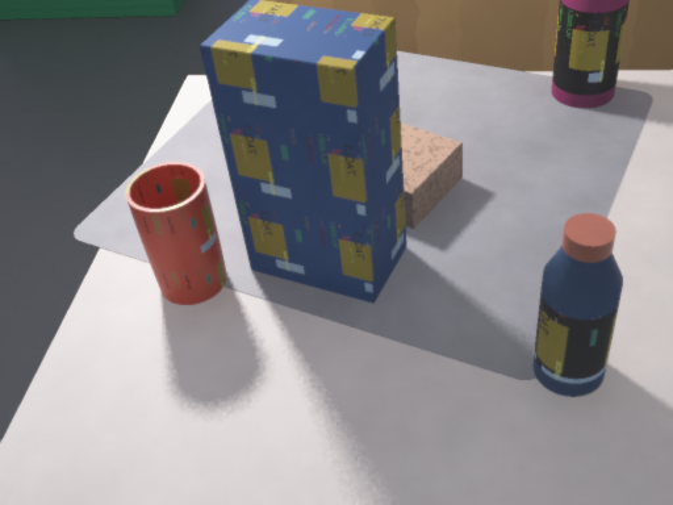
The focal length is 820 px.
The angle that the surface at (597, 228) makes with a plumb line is 90 deg.
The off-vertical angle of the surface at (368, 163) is 0 deg.
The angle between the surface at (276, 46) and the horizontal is 0 deg.
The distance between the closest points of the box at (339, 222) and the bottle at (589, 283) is 13.0 centimetres.
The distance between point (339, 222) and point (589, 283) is 18.6 centimetres.
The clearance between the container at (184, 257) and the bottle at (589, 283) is 25.2 centimetres.
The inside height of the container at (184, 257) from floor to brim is 9.6 centimetres.
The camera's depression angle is 43 deg.
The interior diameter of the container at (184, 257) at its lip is 5.4 centimetres.
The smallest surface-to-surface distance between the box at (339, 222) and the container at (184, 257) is 1.9 centimetres.
